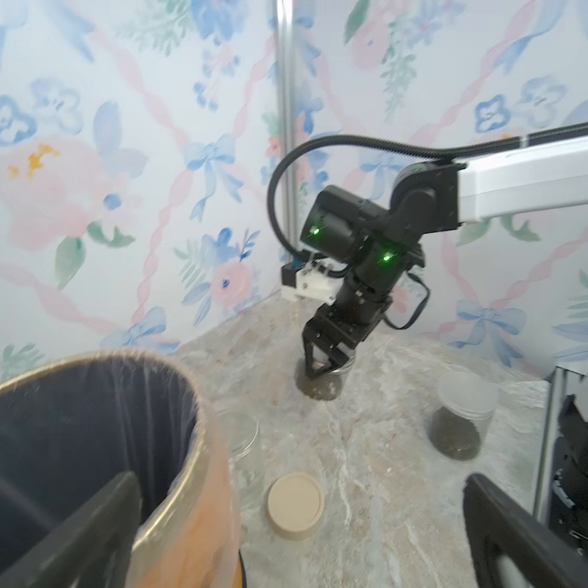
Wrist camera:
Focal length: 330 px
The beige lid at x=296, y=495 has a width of 77 millimetres.
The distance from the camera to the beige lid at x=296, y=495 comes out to 468 millimetres.
